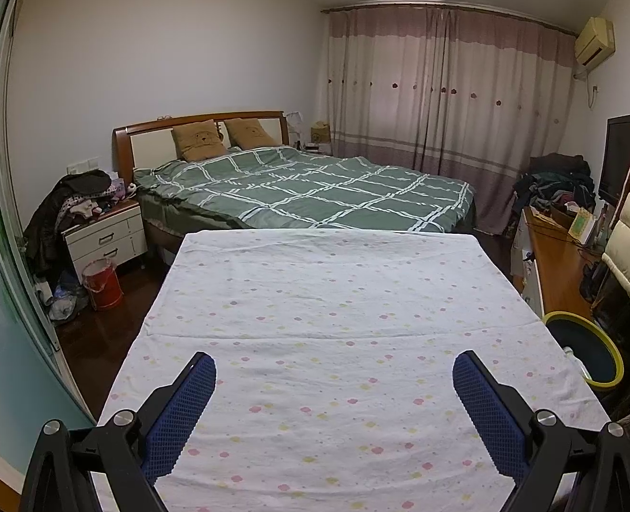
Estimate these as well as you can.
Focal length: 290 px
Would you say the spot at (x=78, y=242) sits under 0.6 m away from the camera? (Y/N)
N
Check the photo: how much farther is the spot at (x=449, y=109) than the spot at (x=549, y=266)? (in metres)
1.66 m
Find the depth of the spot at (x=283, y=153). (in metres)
2.64 m
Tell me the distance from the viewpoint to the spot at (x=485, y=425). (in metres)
0.07 m
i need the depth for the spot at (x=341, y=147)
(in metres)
3.49 m
